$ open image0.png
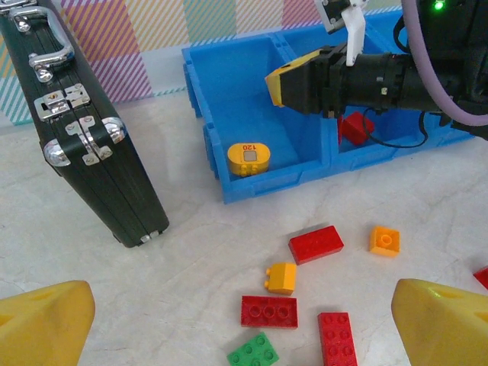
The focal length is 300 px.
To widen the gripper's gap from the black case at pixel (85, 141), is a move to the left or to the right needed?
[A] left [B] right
B
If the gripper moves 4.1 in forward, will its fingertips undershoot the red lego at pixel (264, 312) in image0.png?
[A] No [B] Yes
B
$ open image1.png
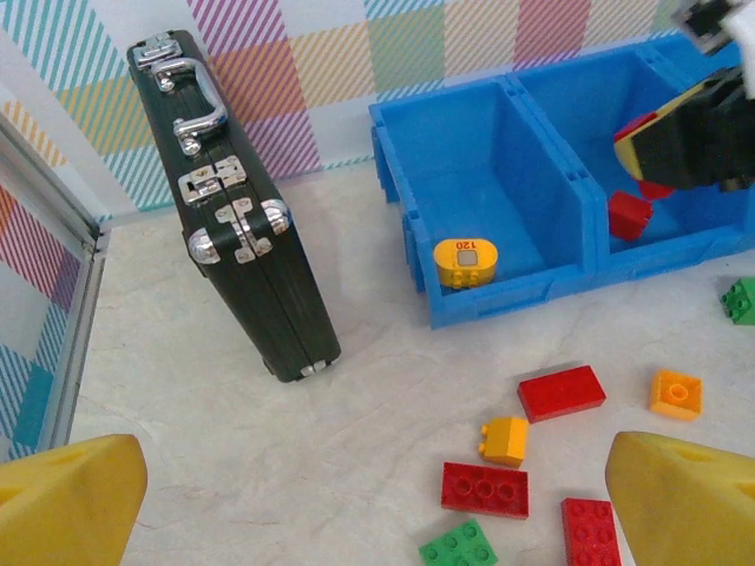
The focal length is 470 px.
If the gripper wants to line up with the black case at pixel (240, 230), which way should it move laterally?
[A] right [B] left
B
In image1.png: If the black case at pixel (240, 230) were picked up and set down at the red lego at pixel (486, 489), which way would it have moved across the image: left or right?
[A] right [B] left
A
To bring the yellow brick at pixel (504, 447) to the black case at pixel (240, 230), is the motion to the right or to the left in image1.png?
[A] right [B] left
B
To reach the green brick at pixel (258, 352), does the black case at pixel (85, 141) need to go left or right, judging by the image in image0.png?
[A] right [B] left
A
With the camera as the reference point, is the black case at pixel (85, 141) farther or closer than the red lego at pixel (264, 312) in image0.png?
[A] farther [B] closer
B
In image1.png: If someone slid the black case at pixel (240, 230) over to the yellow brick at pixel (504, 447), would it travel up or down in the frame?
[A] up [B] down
B
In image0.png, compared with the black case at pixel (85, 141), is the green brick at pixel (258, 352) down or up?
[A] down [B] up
A
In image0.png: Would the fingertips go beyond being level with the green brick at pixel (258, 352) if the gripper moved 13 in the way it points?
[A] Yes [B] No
A
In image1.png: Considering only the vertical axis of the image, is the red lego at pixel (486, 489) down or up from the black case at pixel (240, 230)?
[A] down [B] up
A
